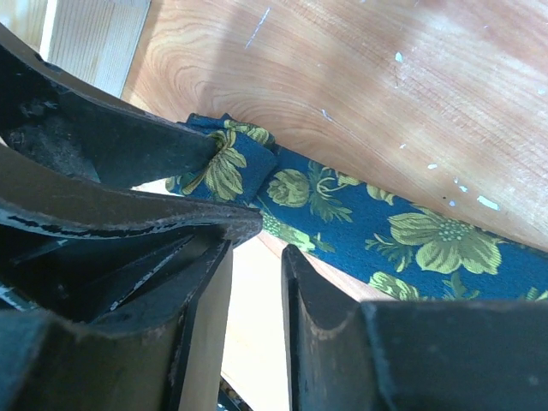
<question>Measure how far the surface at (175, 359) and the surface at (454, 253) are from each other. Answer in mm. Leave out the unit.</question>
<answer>124</answer>
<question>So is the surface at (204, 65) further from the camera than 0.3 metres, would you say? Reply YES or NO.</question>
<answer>NO</answer>
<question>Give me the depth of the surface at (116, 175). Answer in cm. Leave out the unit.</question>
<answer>15.8</answer>
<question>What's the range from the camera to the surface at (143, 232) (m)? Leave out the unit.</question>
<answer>0.102</answer>
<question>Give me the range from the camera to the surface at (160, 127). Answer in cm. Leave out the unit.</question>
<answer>15.2</answer>
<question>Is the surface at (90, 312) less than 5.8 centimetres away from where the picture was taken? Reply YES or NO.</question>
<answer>NO</answer>
